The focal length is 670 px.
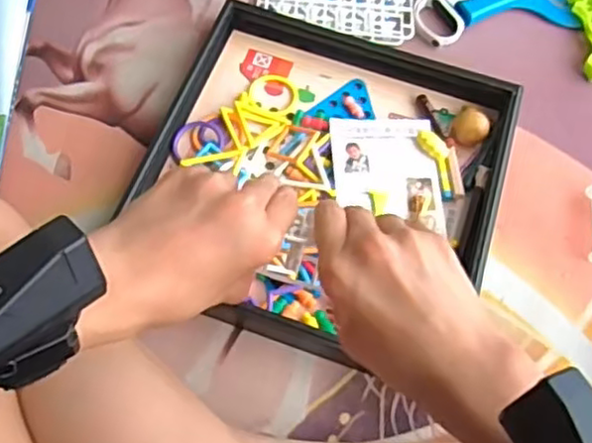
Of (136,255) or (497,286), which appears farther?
(497,286)

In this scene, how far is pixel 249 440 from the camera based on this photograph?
1.571 feet

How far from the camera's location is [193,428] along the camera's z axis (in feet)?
1.390

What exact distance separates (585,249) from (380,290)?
1.153ft

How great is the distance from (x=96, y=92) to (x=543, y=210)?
0.434 meters

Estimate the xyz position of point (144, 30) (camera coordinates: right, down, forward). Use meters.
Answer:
(-0.154, -0.195, 0.672)

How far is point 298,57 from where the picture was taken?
2.190 ft

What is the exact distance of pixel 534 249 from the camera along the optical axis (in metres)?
0.610

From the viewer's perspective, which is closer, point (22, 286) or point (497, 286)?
point (22, 286)

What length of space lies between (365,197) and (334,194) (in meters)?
0.027

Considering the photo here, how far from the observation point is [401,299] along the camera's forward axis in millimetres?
325

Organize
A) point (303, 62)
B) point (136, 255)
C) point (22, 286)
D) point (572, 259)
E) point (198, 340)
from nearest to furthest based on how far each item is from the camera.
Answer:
point (22, 286) → point (136, 255) → point (198, 340) → point (572, 259) → point (303, 62)

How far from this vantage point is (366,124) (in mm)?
628

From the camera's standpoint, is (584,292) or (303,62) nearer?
(584,292)

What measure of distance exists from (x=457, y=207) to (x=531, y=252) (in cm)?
7.5

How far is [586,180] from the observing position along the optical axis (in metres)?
0.634

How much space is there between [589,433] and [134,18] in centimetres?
58.1

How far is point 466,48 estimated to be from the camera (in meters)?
0.683

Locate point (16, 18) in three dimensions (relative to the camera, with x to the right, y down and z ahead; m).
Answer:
(-0.276, -0.201, 0.647)

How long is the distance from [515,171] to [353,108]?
162 mm

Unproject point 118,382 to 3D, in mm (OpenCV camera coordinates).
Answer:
(-107, 96, 408)

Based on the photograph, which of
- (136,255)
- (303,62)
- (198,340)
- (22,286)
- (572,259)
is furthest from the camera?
(303,62)

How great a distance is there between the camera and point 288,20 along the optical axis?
672 mm
